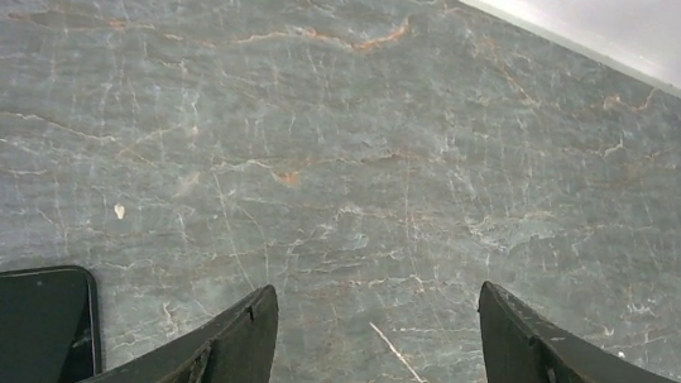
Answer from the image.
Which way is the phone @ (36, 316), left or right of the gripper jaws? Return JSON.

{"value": "left"}

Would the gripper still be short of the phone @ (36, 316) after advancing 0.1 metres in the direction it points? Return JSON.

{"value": false}

